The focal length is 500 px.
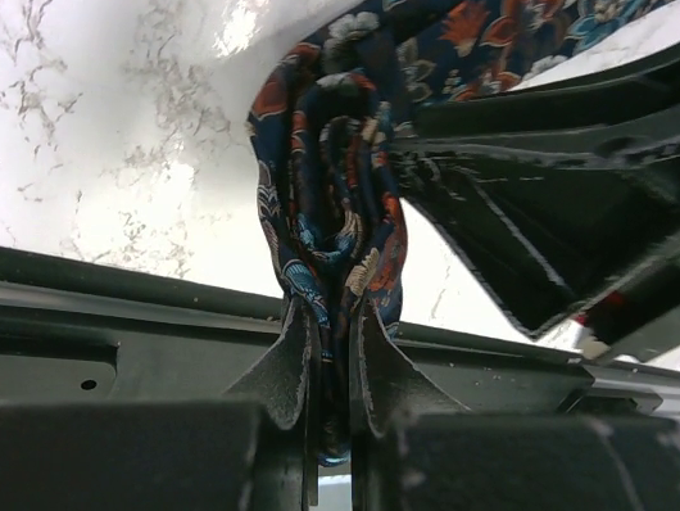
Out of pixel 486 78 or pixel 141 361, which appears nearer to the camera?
pixel 486 78

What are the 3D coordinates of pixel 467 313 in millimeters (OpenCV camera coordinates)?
(83, 38, 326)

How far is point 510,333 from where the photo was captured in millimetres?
363

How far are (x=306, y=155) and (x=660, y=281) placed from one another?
0.348 feet

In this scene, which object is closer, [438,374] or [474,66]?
[474,66]

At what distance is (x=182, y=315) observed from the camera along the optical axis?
0.236 metres

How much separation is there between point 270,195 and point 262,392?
73 millimetres

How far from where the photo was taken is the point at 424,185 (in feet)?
0.552

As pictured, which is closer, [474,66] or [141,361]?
[474,66]

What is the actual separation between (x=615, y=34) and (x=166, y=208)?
0.221 m

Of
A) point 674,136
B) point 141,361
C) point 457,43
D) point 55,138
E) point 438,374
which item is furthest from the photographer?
point 438,374

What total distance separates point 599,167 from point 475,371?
0.275 m

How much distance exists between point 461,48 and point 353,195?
88 mm

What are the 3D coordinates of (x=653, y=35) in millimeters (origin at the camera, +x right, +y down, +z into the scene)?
(156, -110, 245)

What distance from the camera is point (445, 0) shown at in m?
0.182

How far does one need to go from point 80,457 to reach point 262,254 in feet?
0.653

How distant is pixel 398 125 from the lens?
6.78 inches

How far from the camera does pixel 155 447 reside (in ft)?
0.108

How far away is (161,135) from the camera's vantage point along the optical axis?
0.179 meters

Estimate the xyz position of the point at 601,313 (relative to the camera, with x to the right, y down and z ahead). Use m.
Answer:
(0.080, 0.018, 0.153)

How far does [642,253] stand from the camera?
124mm

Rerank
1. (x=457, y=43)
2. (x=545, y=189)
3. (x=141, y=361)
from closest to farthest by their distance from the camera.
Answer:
(x=545, y=189) < (x=457, y=43) < (x=141, y=361)

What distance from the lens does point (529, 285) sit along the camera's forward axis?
0.534ft
